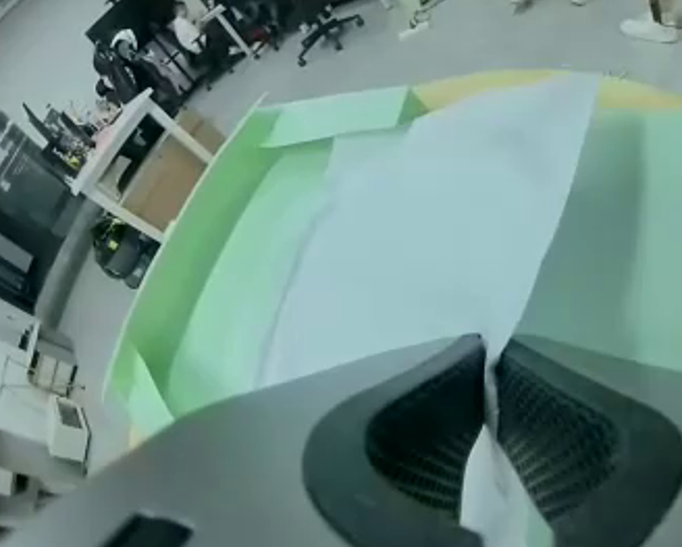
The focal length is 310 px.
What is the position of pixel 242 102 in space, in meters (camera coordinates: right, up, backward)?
(-1.008, 1.482, -2.779)

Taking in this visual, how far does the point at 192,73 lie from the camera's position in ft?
13.413

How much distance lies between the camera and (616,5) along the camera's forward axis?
0.795 metres

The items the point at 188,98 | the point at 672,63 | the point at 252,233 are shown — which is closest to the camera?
the point at 252,233

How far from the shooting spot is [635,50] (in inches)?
27.76

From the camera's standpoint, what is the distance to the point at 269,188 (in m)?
0.333

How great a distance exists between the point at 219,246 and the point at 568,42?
166.1cm

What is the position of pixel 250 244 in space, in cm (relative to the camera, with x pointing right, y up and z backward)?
(-8.7, 2.6, -32.3)

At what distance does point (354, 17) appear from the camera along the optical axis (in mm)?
2158

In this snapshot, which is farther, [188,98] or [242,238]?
[188,98]

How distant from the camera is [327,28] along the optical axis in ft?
7.210

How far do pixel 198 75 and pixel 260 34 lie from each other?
1.256 m

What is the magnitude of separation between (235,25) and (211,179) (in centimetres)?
418.8

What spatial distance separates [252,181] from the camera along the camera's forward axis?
346mm

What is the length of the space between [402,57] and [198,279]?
1.894m

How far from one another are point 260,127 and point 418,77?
4.970ft

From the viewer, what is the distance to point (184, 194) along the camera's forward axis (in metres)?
1.832

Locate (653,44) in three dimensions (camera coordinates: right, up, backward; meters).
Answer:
(1.297, 0.970, -0.646)

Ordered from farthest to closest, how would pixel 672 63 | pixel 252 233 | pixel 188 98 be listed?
pixel 188 98, pixel 672 63, pixel 252 233

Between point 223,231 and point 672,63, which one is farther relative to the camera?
point 672,63

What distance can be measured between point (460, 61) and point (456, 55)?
84 millimetres

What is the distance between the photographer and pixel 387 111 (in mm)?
203
